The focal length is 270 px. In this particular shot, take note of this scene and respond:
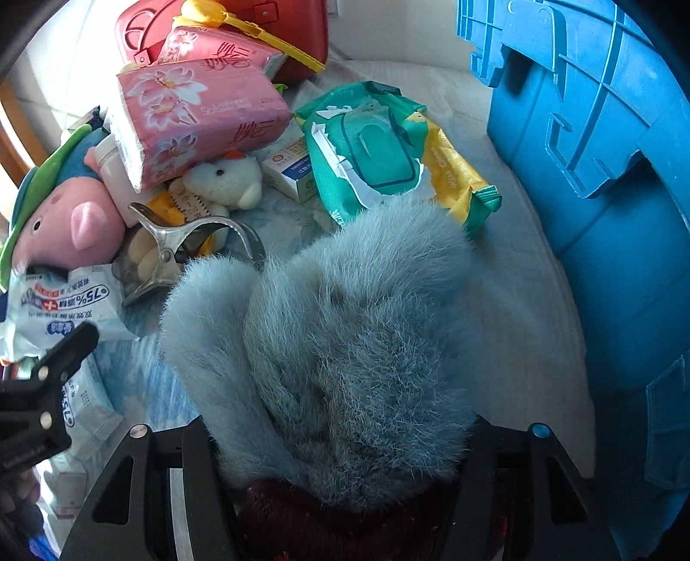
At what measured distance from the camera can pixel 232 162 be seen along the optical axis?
0.147 meters

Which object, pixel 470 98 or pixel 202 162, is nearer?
pixel 202 162

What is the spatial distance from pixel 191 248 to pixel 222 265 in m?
0.070

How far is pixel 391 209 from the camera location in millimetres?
81

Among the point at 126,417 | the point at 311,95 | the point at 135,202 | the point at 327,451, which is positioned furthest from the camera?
the point at 311,95

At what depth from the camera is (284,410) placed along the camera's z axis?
0.064m

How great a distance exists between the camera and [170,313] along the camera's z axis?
73 millimetres

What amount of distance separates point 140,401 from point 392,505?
138 mm

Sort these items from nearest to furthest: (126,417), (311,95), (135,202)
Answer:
(126,417), (135,202), (311,95)

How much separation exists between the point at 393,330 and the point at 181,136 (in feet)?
0.492

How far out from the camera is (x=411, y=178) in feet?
0.429

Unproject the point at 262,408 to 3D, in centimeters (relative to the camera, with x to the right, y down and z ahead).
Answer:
(-2.1, 3.0, 6.4)

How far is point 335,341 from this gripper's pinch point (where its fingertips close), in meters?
0.066

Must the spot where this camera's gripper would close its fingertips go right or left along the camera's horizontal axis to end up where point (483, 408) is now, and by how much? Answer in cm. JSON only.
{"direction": "right", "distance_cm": 6.4}

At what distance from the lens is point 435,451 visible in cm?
6.2

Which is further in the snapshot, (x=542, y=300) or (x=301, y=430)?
(x=542, y=300)

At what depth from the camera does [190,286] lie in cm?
7.5

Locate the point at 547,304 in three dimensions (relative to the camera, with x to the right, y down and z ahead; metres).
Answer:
(0.120, 0.005, 0.120)

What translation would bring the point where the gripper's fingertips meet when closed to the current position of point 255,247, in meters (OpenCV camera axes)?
(-0.047, -0.062, 0.008)

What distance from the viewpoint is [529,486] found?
43 millimetres

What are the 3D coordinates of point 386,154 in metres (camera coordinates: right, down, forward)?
(0.025, -0.077, 0.129)

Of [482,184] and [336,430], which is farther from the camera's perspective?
[482,184]

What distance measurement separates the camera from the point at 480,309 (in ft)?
0.397

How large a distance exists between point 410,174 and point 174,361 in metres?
0.139

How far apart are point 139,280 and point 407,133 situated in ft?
0.632

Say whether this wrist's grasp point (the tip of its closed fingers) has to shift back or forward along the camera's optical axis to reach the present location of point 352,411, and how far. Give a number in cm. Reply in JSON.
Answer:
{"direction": "back", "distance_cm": 6.7}

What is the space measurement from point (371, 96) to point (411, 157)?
6.9 cm
